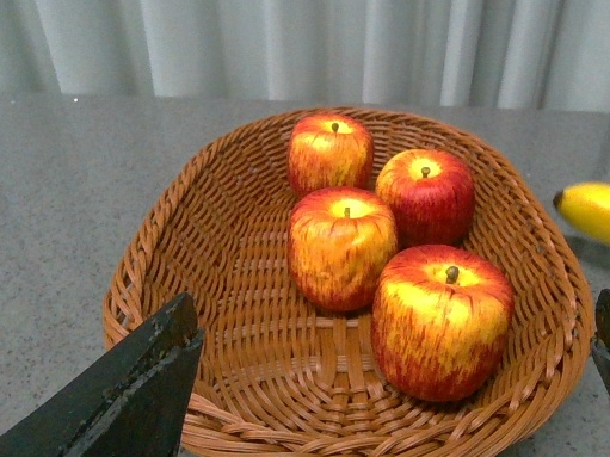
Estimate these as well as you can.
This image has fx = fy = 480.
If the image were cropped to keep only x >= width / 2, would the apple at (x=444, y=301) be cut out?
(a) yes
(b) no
b
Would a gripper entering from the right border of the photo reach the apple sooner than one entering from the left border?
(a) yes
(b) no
a
